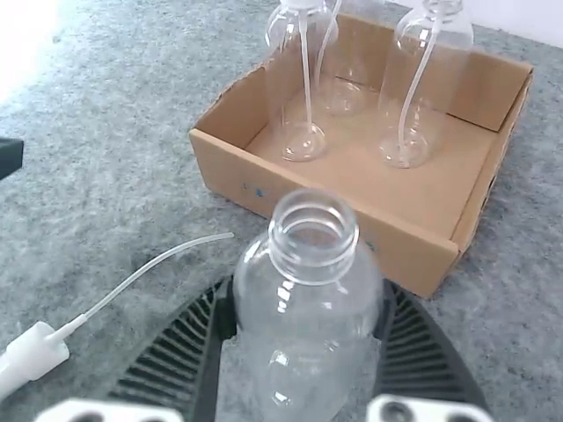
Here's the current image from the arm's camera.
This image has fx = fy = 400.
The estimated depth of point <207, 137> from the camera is 0.222m.
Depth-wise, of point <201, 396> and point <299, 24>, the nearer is point <201, 396>.
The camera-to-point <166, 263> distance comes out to 0.240m.
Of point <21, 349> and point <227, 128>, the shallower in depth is point <21, 349>.
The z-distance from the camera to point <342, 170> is 0.281m.
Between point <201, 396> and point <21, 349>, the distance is 0.160m.
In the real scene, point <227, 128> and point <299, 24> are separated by 0.081m, point to point.
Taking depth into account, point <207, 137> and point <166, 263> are 0.080m apart.
